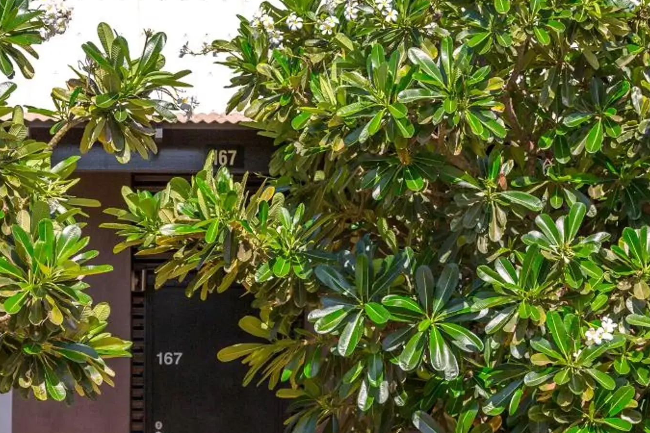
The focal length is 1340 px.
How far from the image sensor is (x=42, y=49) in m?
10.4

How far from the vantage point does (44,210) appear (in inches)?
241

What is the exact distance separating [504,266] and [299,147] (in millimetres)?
1342

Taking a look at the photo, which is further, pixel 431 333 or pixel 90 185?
pixel 90 185

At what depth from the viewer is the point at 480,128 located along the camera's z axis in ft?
22.8

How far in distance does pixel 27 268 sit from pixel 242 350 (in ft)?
7.36

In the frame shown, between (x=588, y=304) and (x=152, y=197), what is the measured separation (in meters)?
2.42

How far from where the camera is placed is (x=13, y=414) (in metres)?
9.78

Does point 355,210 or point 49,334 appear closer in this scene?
point 49,334

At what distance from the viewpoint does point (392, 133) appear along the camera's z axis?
22.7ft

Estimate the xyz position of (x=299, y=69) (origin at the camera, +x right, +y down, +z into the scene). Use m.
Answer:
(-0.15, -0.87, 7.93)

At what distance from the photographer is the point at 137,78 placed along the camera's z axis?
21.8ft

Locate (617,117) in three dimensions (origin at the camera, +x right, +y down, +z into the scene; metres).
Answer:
(1.59, -0.54, 7.46)

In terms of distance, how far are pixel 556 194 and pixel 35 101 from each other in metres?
4.16

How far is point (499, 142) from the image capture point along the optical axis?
25.1 ft

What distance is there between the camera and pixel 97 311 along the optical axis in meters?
6.71

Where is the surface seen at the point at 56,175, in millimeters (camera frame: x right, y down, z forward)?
(-1323, -203, 6535)

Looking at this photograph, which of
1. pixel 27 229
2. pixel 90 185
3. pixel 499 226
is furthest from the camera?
pixel 90 185

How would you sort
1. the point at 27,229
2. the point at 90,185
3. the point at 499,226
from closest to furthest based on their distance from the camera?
1. the point at 27,229
2. the point at 499,226
3. the point at 90,185

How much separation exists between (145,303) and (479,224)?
383cm

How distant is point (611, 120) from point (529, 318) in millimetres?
1222

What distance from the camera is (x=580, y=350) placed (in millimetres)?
6737
